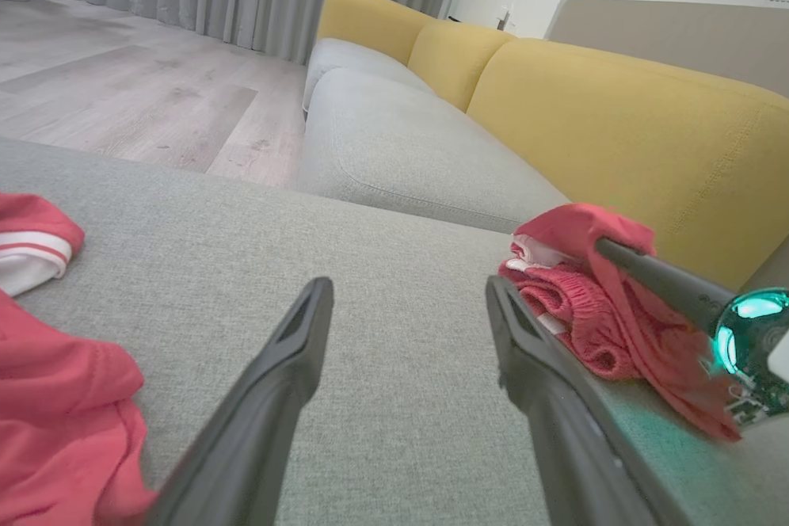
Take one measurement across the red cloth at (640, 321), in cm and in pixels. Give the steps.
True span ≈ 17.1 cm
Edges: (539, 216), (724, 408)
Span in pixels = √((724 − 539)² + (408 − 216)²) = 267 px
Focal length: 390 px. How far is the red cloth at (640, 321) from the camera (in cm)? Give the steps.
Distance = focal length × true span / span in pixels = 390 × 17.1 / 267 = 25.0 cm
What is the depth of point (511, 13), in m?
2.028
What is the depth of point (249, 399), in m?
0.070
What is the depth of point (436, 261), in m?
0.335
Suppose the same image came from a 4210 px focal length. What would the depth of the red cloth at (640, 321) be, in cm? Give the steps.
Distance = focal length × true span / span in pixels = 4210 × 17.1 / 267 = 269.6 cm
